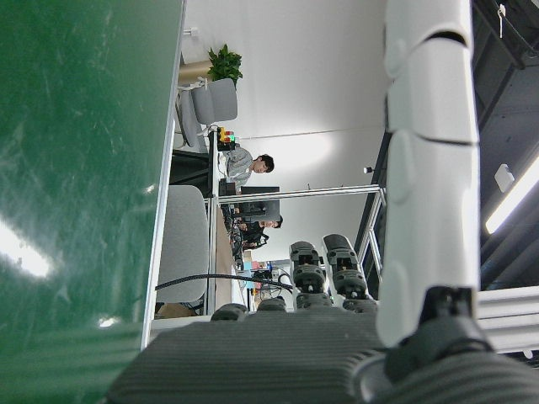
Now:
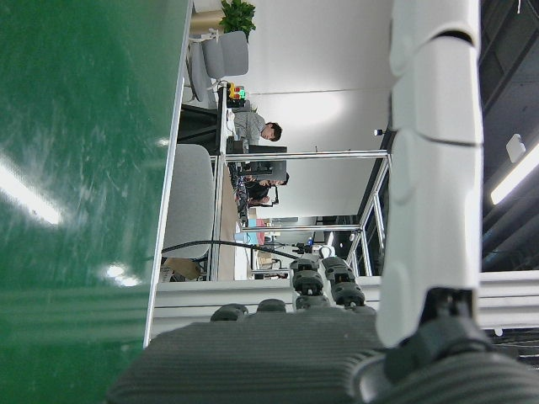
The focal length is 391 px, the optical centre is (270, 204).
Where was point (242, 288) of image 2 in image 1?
hidden
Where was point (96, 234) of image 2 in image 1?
[81, 256]
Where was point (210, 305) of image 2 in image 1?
hidden
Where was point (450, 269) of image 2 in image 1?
on the gripper
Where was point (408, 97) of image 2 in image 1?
on the gripper
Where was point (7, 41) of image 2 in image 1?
out of view
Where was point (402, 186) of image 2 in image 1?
on the gripper
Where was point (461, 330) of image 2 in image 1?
on the gripper
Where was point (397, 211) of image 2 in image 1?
on the gripper
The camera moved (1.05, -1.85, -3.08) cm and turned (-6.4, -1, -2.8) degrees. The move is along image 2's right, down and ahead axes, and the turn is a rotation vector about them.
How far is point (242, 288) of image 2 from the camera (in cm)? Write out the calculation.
In image 1: hidden, so can't triangulate
Estimated depth: about 47.0 cm
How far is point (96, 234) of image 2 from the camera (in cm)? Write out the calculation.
In image 1: (81, 256)
Lens distortion: small
Corrected for the turn = (81, 256) rotated by (6.4, 1, 2.8) degrees = (89, 203)
Disparity in y = 203 - 234 = -31 px
Pixels from centre = 203 - 204 = -1 px
Depth = (focal length * move down - pixels from centre * move ahead) / disparity = (391 * (-1.85) - (-1) * (-3.08)) / (-31) = (-723.35 - 3.08) / (-31) = -726.43 / (-31) = 23.4 cm
